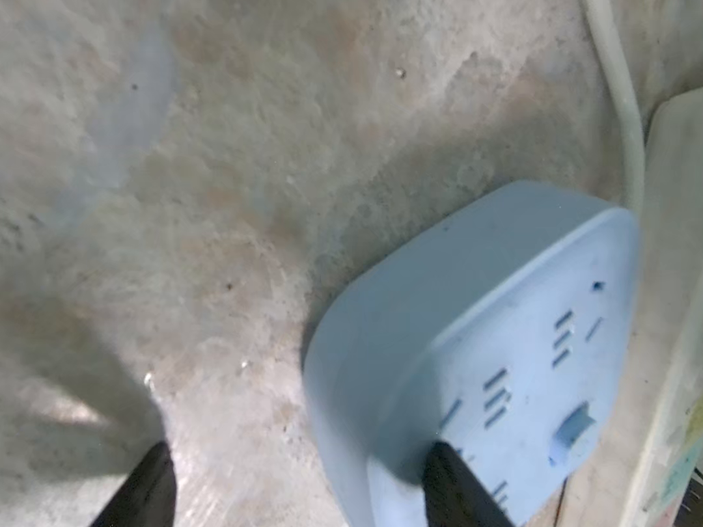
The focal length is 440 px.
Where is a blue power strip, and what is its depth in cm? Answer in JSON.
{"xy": [458, 311], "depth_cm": 9.2}
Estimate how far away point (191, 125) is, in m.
0.077
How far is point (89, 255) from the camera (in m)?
0.075
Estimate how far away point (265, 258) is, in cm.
9.3
